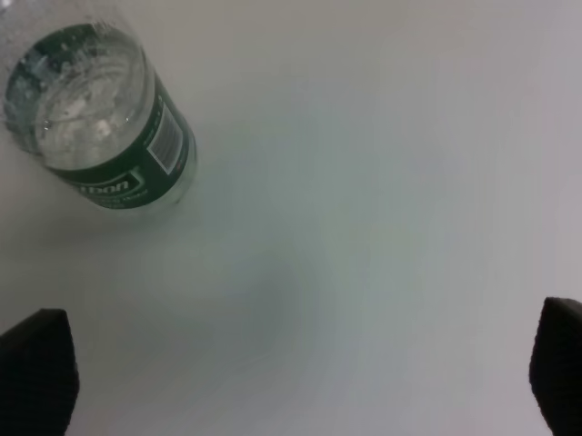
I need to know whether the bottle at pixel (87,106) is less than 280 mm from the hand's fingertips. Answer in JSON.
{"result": true}
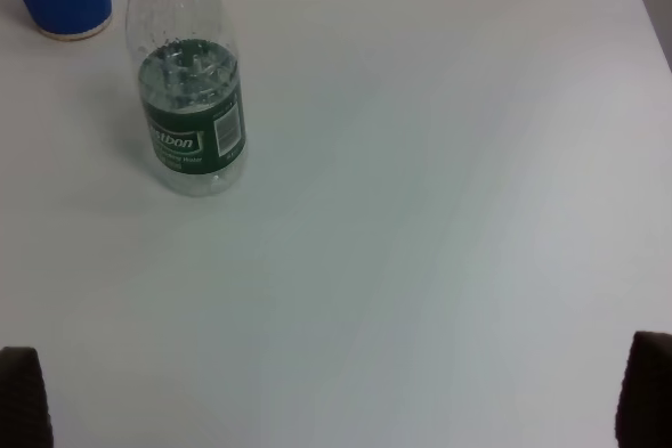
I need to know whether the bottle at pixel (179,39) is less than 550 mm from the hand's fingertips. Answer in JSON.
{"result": true}
